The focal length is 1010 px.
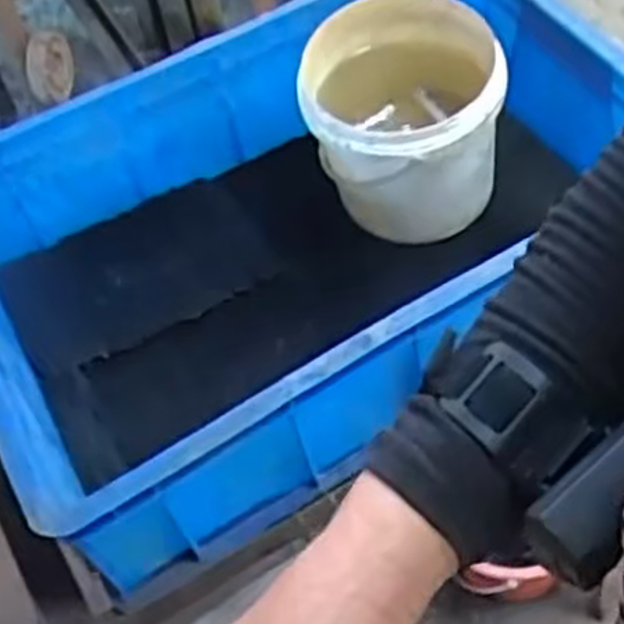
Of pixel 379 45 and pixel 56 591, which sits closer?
pixel 56 591

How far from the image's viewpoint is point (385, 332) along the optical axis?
64.1 cm

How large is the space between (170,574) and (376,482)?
384 millimetres

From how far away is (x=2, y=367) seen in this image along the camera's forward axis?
69.7cm

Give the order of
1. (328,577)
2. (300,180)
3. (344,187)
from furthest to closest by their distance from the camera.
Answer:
1. (300,180)
2. (344,187)
3. (328,577)

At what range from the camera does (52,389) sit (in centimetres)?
81.3

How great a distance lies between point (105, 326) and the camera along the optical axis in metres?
0.835

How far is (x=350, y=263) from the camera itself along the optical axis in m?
0.865

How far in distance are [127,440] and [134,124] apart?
0.837 ft

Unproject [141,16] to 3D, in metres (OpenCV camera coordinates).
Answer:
(-0.341, -0.593, 2.021)

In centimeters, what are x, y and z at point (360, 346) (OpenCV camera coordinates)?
(3.0, 2.1, 63.6)

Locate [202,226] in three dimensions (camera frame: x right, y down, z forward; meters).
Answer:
(-0.095, -0.076, 0.894)

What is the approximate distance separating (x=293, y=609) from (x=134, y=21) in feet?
6.073

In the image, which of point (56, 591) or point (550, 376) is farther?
point (56, 591)

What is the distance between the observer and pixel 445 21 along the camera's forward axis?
0.823m

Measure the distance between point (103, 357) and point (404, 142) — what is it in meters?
0.295

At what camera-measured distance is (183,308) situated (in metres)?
0.852

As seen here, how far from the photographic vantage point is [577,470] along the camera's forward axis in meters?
0.368

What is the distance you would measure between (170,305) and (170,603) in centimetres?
25.0

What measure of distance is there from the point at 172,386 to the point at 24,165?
20.7 cm

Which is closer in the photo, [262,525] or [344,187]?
[262,525]

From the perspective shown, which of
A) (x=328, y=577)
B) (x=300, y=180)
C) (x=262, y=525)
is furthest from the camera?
(x=300, y=180)

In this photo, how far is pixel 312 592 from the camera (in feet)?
1.147
